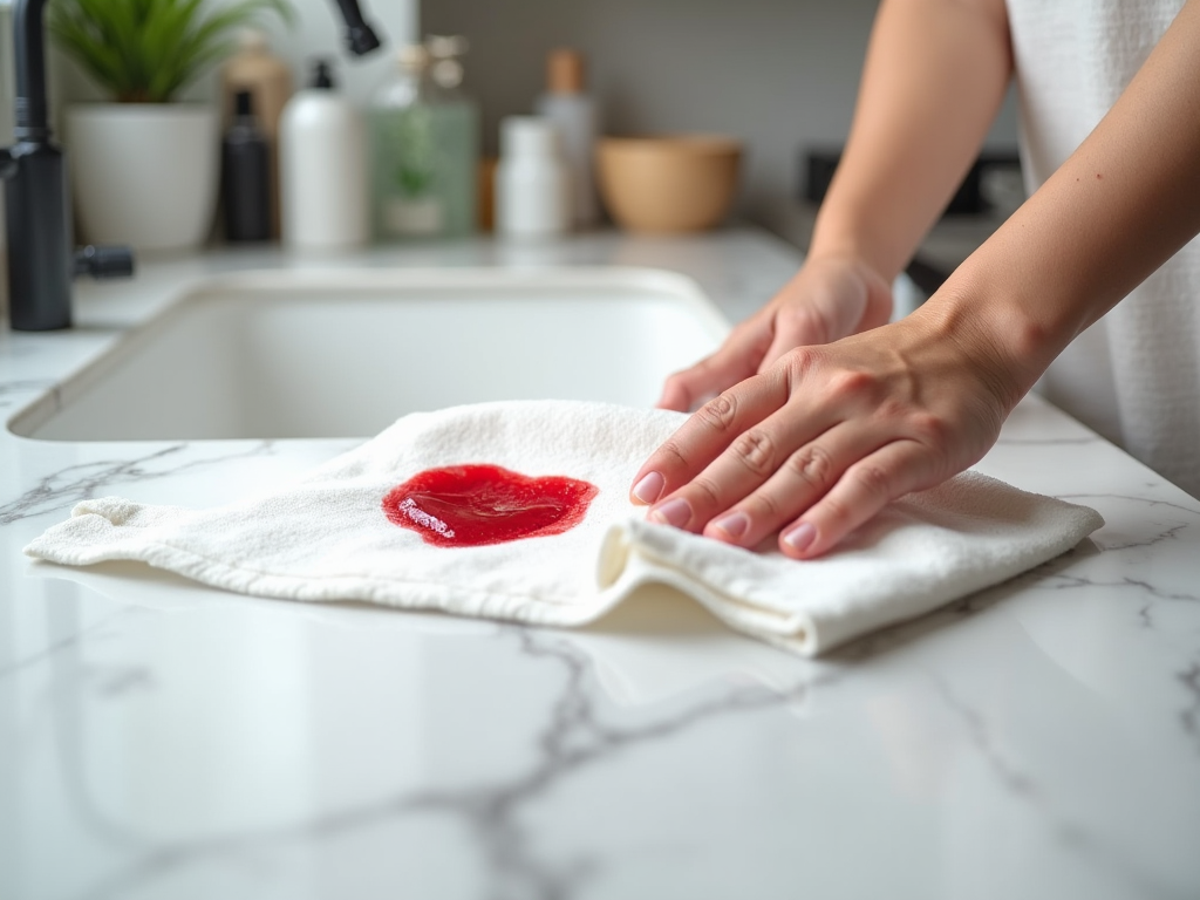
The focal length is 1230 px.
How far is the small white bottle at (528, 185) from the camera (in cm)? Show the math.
Opposite edges: (532, 116), (532, 240)
True span ≈ 16.9 cm
Apparent span = 240 - 116 = 124 px
Depth = focal length * true span / apparent span = 1230 * 16.9 / 124 = 167.6 cm
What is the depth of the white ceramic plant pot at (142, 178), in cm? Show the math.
Opposite edges: (70, 176), (218, 176)
True span ≈ 18.3 cm
Apparent span = 218 - 70 = 148 px
Depth = focal length * true span / apparent span = 1230 * 18.3 / 148 = 152.1 cm
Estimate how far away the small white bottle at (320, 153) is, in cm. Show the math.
Opposite edges: (320, 58), (328, 250)
True span ≈ 24.3 cm
Apparent span = sqrt((328 - 320)^2 + (250 - 58)^2) = 192 px
Depth = focal length * true span / apparent span = 1230 * 24.3 / 192 = 155.7 cm
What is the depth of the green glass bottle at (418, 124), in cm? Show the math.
Opposite edges: (429, 36), (429, 237)
True span ≈ 27.1 cm
Apparent span = 237 - 36 = 201 px
Depth = focal length * true span / apparent span = 1230 * 27.1 / 201 = 165.8 cm
